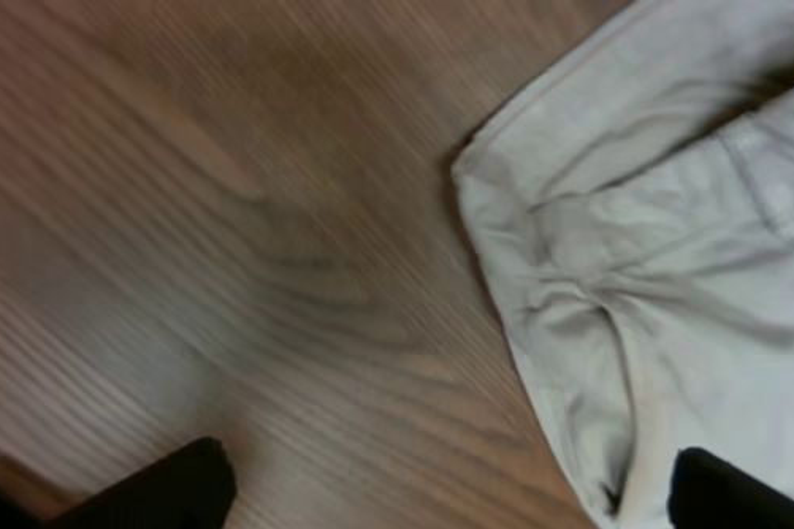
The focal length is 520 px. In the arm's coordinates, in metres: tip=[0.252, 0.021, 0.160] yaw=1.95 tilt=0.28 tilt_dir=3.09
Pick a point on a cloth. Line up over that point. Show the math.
Cloth: pixel (709, 179)
Where the gripper would land: (412, 287)
Offset right in the image ≈ 0.148 m
Offset up in the image ≈ 0.054 m
Image right, in the arm's axes = (cos(yaw), sin(yaw)) = (cos(1.95), sin(1.95)) = (-0.370, 0.929)
Image up, in the arm's axes = (-sin(yaw), cos(yaw)) = (-0.929, -0.370)
Move = offset right * image right + offset up * image up = 0.148 * (-0.370, 0.929) + 0.054 * (-0.929, -0.370) = (-0.105, 0.118) m
New position = tip + move = (0.252, 0.021) + (-0.105, 0.118) = (0.147, 0.139) m
Distance to move = sqrt((-0.105)^2 + 0.118^2) = 0.158 m
Lined up to begin with (within 0.02 m)? 0.158 >= 0.02, so no
